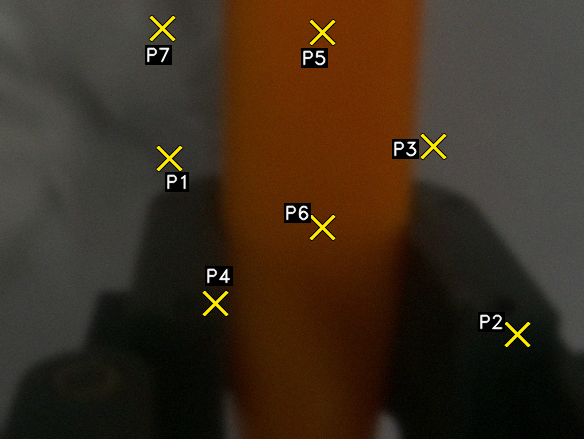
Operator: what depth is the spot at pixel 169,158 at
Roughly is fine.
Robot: Estimated at 16cm.
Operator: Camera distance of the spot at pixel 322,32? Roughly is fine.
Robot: I'd say 9cm.
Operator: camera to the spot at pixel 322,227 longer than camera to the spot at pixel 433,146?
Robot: No.
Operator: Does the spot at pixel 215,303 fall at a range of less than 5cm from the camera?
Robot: No.
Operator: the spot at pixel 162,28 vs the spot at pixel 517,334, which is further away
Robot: The spot at pixel 162,28 is farther.
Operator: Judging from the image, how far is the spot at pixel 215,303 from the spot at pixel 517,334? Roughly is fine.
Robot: The distance is about 3cm.
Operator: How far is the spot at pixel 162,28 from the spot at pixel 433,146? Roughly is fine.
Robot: Around 6cm, point to point.
